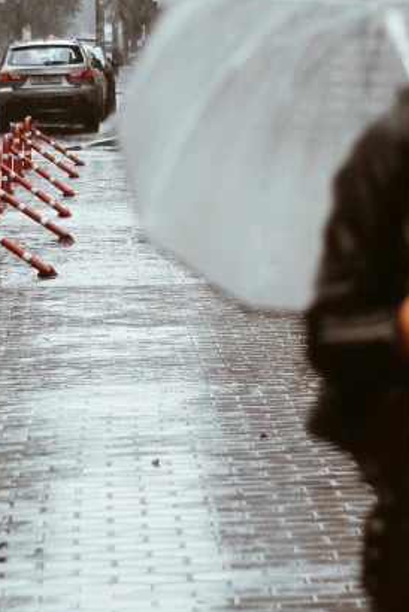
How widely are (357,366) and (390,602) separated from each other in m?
0.35

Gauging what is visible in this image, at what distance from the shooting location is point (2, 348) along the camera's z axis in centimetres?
1009

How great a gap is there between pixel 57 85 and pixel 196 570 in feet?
83.9

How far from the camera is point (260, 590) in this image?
18.4 ft

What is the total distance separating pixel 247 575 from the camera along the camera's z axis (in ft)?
19.0

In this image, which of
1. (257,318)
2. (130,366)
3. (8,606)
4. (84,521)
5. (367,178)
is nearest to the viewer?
(367,178)

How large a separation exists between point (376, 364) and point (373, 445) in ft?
0.50

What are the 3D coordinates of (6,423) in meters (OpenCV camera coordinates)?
(-0.89, 0.53, 8.12)

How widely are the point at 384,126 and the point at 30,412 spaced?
19.1ft

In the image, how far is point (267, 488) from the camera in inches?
273

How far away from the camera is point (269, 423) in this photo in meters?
8.14

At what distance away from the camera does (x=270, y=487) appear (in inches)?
274

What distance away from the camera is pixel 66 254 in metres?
14.4

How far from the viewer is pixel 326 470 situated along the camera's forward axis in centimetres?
726

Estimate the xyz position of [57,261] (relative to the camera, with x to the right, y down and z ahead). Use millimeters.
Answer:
(-1140, -341, 13897)

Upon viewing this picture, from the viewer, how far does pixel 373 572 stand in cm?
272

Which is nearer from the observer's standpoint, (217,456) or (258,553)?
(258,553)

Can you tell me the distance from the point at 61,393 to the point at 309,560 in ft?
9.92

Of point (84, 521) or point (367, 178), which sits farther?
point (84, 521)

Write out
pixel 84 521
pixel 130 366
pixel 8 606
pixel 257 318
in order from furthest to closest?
pixel 257 318
pixel 130 366
pixel 84 521
pixel 8 606

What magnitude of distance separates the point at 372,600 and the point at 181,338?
765cm

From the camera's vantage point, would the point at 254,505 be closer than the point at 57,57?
Yes

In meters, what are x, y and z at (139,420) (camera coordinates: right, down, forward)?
(-0.29, 0.52, 8.14)
